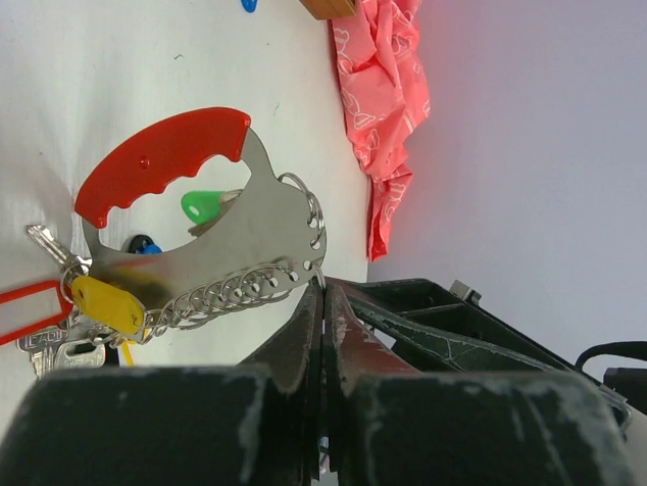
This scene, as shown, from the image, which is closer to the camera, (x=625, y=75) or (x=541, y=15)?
(x=625, y=75)

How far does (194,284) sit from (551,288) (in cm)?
67.8

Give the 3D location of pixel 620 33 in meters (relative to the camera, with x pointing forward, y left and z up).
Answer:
(0.619, -0.473, 0.334)

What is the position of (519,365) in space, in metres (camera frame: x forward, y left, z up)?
(0.151, -0.076, -0.047)

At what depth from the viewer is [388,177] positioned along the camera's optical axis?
2.224 ft

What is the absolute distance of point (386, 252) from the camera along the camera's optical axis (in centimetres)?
71.4

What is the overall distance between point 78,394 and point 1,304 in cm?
19.5

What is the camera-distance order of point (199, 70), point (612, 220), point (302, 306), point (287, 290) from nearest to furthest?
1. point (302, 306)
2. point (287, 290)
3. point (199, 70)
4. point (612, 220)

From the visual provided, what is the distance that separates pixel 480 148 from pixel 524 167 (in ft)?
0.271

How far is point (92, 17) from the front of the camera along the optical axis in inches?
8.29

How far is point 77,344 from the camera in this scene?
213mm

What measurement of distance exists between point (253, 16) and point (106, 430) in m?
0.382

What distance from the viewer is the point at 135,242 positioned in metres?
0.246

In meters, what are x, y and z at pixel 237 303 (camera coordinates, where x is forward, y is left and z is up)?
(0.173, 0.037, -0.026)

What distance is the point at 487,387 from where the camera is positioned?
33mm

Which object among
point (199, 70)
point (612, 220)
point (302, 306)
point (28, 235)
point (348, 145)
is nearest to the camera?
point (302, 306)

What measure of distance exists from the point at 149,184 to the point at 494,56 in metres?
0.712

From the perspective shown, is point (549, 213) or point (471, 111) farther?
point (471, 111)

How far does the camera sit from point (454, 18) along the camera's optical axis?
28.37 inches

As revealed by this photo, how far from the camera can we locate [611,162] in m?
0.633

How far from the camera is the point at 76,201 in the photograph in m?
0.210

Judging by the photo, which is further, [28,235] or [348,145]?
[348,145]

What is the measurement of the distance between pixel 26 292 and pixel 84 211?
4.6 cm
